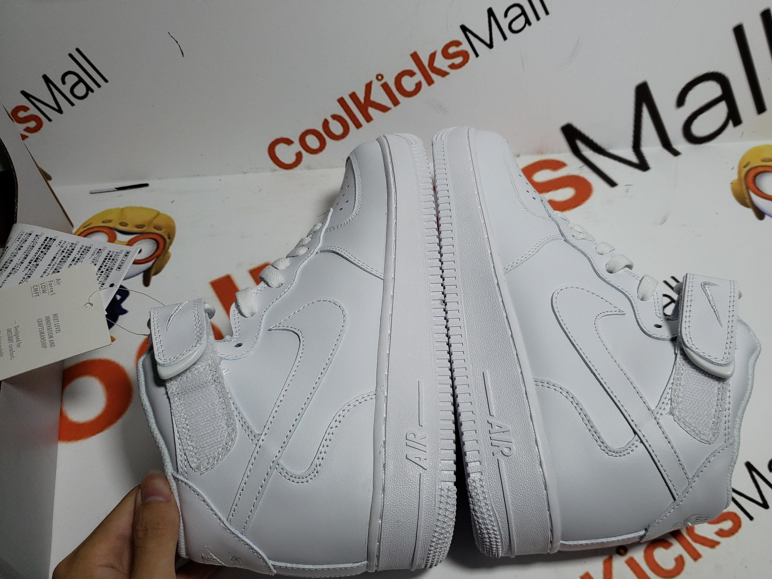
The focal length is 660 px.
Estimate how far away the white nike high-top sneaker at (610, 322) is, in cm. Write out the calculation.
Edge pixels: (493, 133), (590, 546)
Physical size parallel to the image plane ≈ 26.1 cm
Apparent size = sqrt((590 - 493)^2 + (546 - 133)^2) = 424 px
Distance = focal length * physical size / apparent size = 660 * 26.1 / 424 = 40.6 cm
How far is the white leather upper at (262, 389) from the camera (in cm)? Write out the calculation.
Edge pixels: (352, 158), (330, 575)
Physical size parallel to the image plane ≈ 25.1 cm
Apparent size = sqrt((352 - 330)^2 + (575 - 158)^2) = 418 px
Distance = focal length * physical size / apparent size = 660 * 25.1 / 418 = 39.6 cm
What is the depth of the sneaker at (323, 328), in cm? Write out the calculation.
Edge pixels: (356, 147), (356, 575)
Physical size parallel to the image plane ≈ 25.8 cm
Apparent size = 575 - 147 = 428 px
Distance = focal length * physical size / apparent size = 660 * 25.8 / 428 = 39.8 cm
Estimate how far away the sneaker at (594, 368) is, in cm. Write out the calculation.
Edge pixels: (495, 132), (495, 556)
Physical size parallel to the image plane ≈ 26.1 cm
Apparent size = 556 - 132 = 424 px
Distance = focal length * physical size / apparent size = 660 * 26.1 / 424 = 40.6 cm
